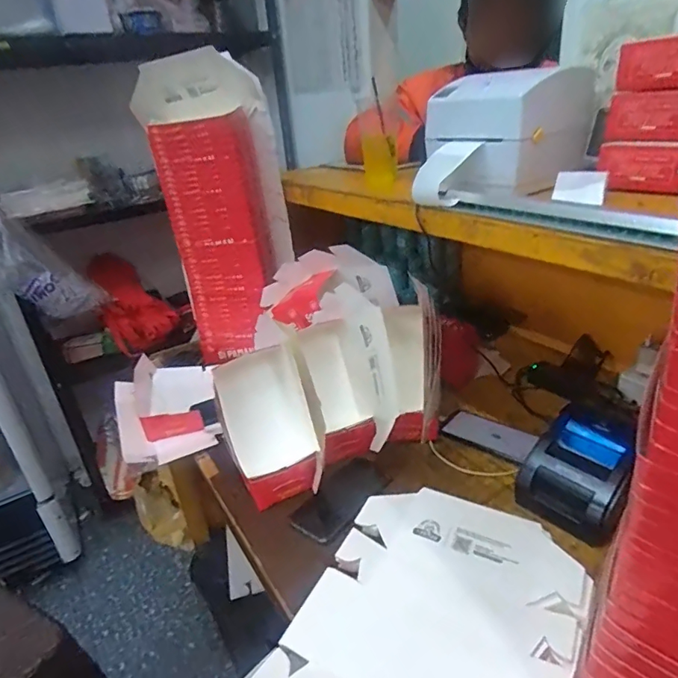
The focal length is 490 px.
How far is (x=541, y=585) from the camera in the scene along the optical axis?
576 mm

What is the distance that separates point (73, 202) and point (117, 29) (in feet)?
1.866

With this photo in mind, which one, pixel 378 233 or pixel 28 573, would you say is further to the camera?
pixel 28 573

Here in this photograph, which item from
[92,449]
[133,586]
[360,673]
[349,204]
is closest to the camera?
[360,673]

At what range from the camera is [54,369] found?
1.657m

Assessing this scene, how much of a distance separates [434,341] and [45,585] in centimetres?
163.3

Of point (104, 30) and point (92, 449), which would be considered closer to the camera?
point (104, 30)

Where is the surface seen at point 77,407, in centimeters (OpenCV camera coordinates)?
(-95.3, 24.9, 178.4)

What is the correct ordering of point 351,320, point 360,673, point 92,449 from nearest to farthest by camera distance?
point 360,673, point 351,320, point 92,449

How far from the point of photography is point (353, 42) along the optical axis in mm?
1391

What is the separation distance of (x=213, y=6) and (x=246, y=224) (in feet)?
3.979

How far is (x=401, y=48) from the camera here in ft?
4.917

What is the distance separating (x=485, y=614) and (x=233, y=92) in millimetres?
996

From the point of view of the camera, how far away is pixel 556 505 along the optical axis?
27.38 inches

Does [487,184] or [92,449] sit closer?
[487,184]

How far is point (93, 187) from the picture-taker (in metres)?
1.747

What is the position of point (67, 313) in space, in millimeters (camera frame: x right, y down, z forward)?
(-883, -84, 1595)

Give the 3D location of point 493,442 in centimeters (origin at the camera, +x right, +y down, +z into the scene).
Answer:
(26.8, 17.9, 84.8)

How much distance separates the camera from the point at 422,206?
2.416ft

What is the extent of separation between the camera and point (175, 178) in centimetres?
100.4

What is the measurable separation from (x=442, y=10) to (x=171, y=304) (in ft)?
4.465

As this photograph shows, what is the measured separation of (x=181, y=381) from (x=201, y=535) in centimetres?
83.4

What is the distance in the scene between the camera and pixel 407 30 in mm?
1449
